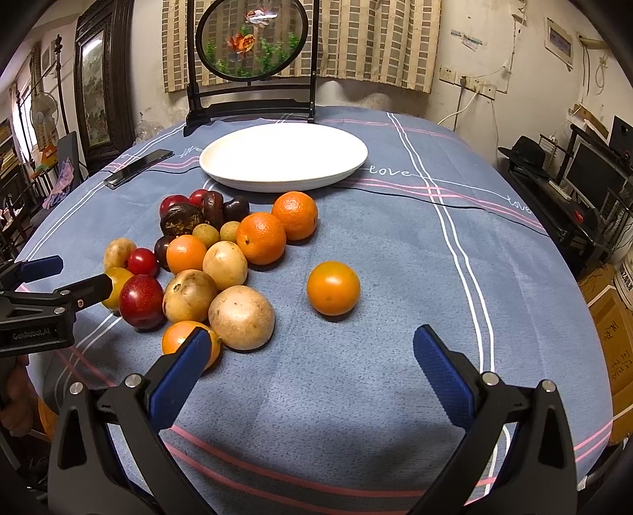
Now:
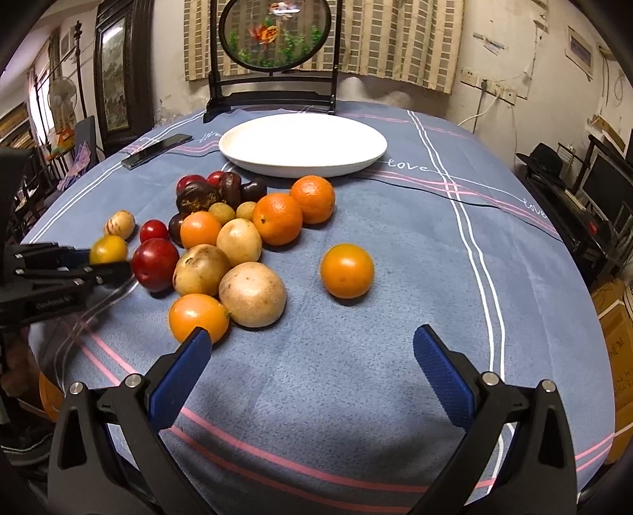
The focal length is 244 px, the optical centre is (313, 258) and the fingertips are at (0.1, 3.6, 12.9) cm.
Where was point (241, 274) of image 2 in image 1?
[229, 299]
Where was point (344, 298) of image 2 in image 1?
[331, 315]
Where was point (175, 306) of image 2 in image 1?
[167, 333]
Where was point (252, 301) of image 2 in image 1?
[241, 326]
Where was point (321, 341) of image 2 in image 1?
[311, 359]
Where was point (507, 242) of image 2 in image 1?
[493, 243]
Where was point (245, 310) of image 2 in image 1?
[235, 335]
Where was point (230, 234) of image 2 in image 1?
[215, 258]
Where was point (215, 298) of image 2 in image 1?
[205, 325]
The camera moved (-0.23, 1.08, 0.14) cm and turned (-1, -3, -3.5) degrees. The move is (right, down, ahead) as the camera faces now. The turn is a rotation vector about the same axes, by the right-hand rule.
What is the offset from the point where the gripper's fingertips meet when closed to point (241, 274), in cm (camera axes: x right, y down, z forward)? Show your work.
Match in image 1: (229, 299)
Lens distortion: too large to triangulate
Depth by eye ~ 14.9 cm
Right of the camera ~ -4.6 cm
Down from the camera ~ 1.0 cm
From the fingertips = (right, down, depth) - fingertips = (-4.6, 1.0, 14.9) - (0.1, 3.6, 12.9) = (-4.7, -2.6, 2.0) cm
Would closing now pinch that exact spot? no
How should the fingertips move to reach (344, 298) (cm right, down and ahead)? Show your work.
Match in image 1: (331, 315)
Lens distortion: too large to triangulate
Depth by eye ~ 16.5 cm
Right of the camera = (x - centre x) * depth / focal length = (344 - 313) * 16.5 / 244 = 2.1 cm
Down from the camera = (y - centre y) * depth / focal length = (298 - 258) * 16.5 / 244 = 2.7 cm
From the fingertips = (right, down, depth) - fingertips = (2.1, 2.7, 16.5) - (0.1, 3.6, 12.9) = (2.0, -0.9, 3.6) cm
Would closing now pinch that exact spot? no
